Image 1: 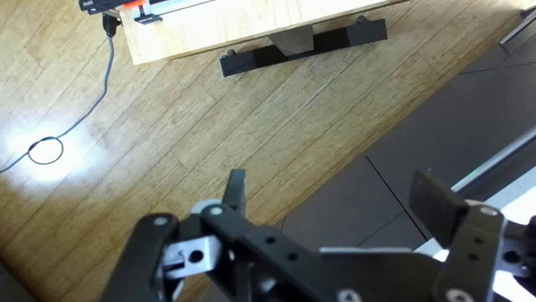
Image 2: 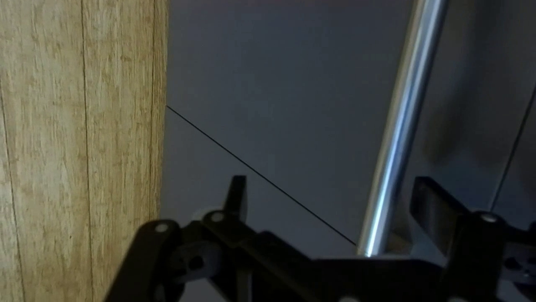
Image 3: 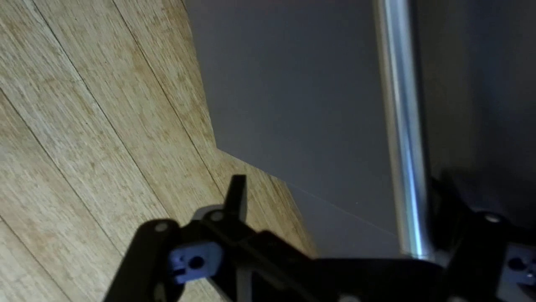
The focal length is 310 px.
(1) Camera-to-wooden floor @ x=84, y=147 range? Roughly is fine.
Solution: 67 centimetres.
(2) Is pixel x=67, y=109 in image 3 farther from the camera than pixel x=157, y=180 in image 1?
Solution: No.
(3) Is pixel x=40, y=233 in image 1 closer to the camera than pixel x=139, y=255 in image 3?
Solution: No.
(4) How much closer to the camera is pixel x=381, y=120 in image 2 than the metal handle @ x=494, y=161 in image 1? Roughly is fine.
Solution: 25 centimetres.
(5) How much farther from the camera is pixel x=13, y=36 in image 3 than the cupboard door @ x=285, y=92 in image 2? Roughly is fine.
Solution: 31 centimetres.
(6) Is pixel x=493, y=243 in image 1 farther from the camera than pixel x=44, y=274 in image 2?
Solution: No.
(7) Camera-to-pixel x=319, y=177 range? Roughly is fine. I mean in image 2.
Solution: 25 centimetres.
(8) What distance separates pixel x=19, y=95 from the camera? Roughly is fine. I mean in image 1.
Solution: 146 centimetres.
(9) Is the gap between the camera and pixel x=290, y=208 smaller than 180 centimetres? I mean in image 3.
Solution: Yes.
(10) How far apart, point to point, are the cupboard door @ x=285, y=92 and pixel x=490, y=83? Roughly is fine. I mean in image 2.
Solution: 17 centimetres.
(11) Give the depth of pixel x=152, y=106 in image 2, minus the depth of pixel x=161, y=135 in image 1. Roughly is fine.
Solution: -68 centimetres.
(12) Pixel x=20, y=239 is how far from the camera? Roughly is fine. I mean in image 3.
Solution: 65 centimetres.
